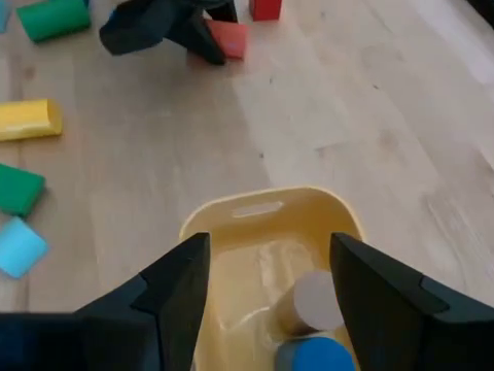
Q1. Distance from the end of the fingers to the blue block near (15, 248), please.
A1. roughly 197 mm

Q2. For alignment with the blue cylinder near (315, 353), what lateral step should the arm take?
A2. right by 29 mm

Q3. Compute the distance along the gripper's forward axis from the finger tips to the yellow bin near (272, 226).
A3. roughly 111 mm

Q4. Going 20 mm along the direction the fingers point: short of the blue cylinder near (315, 353) still? (yes/no)
A4. yes

Q5. Which way should the end effector shift to line up with the yellow bin near (272, 226), left or right?
A5. right

